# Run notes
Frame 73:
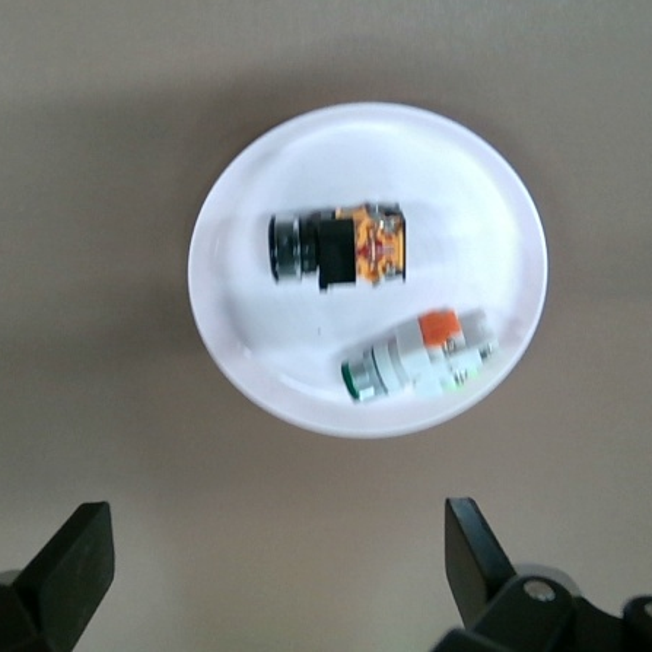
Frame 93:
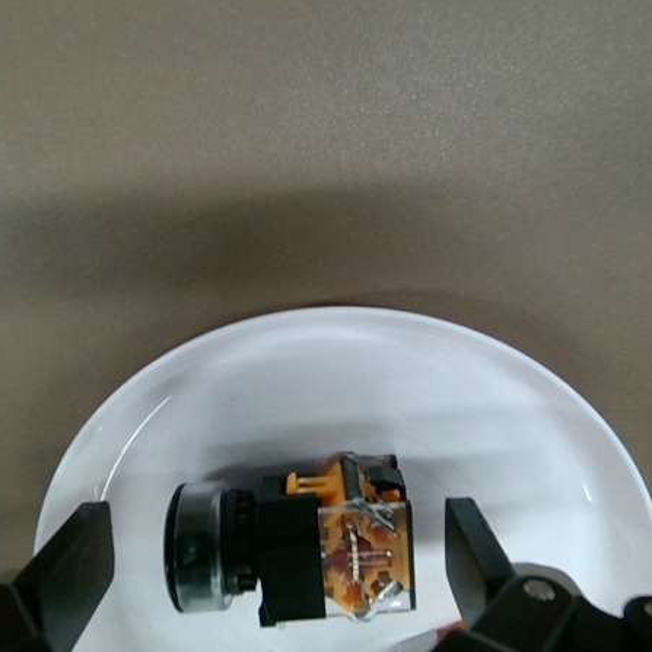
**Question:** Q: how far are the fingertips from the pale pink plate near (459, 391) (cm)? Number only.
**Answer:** 6.2

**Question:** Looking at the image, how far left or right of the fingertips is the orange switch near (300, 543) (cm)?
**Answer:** 0.7 right

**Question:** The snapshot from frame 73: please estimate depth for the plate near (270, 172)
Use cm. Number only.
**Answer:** 28.2

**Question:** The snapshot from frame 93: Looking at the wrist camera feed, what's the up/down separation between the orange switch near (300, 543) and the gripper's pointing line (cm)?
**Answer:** 0.2 down

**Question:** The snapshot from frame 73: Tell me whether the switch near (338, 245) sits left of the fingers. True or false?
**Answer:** False.

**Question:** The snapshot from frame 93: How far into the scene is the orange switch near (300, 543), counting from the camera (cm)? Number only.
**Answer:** 14.9

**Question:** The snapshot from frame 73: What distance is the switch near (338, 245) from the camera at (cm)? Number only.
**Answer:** 27.1

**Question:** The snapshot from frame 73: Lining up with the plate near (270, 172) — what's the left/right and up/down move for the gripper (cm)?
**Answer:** 1.0 left, then 11.1 up

